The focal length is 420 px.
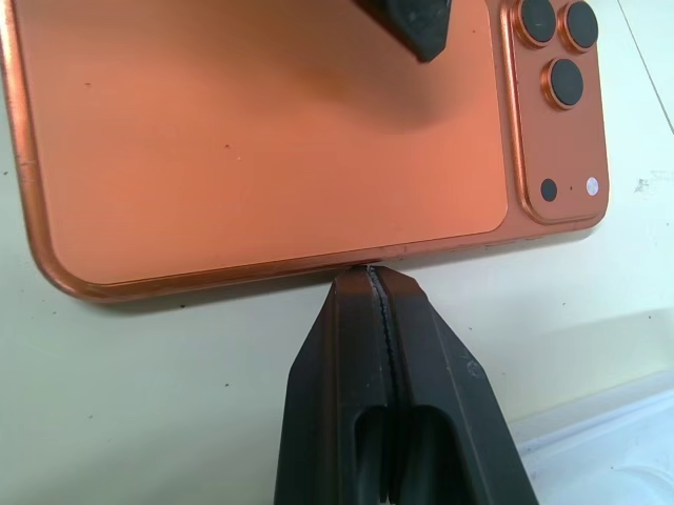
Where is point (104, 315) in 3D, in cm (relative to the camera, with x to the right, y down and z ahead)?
(-4.6, 1.3, 8.3)

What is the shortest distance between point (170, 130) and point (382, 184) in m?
0.046

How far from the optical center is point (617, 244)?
148 millimetres

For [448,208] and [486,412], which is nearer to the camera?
[486,412]

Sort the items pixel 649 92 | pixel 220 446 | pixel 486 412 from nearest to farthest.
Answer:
pixel 486 412 → pixel 220 446 → pixel 649 92

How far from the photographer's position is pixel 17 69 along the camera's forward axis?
6.9 cm

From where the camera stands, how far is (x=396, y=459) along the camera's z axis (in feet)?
0.198

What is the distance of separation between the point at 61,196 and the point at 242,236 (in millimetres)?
32

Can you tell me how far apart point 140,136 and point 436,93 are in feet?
0.228

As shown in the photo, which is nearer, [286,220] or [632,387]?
[286,220]

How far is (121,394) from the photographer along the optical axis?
8.2cm

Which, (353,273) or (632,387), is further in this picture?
(632,387)

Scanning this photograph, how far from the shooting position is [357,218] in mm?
91

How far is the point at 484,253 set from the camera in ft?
0.401

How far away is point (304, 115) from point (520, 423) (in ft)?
0.310

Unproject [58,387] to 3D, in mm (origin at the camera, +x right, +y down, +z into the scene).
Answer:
(-52, 26, 78)

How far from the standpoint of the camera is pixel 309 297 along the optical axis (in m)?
0.096

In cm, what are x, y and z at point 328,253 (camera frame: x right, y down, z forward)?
(-0.1, 0.0, 8.8)

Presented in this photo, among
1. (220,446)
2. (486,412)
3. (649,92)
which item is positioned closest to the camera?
(486,412)

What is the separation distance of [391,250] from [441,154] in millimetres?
29

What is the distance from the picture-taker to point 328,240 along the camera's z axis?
0.290ft

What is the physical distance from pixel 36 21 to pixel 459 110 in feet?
0.299

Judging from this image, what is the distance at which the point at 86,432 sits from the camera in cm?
7.8
